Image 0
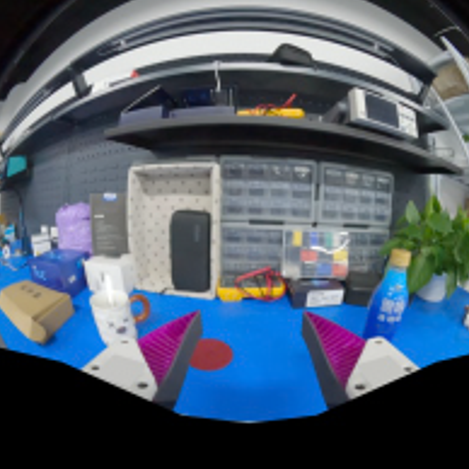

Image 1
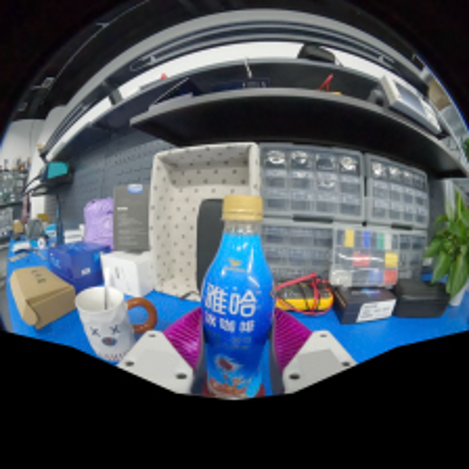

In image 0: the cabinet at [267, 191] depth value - 58.4 centimeters
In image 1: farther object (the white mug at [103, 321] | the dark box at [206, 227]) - the dark box
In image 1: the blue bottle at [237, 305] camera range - 10.0 centimeters
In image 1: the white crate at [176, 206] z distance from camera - 47.4 centimeters
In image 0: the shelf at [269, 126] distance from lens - 43.8 centimeters
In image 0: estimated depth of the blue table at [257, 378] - 28.1 centimeters
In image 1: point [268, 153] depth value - 41.3 centimeters
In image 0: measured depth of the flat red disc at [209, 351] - 34.3 centimeters
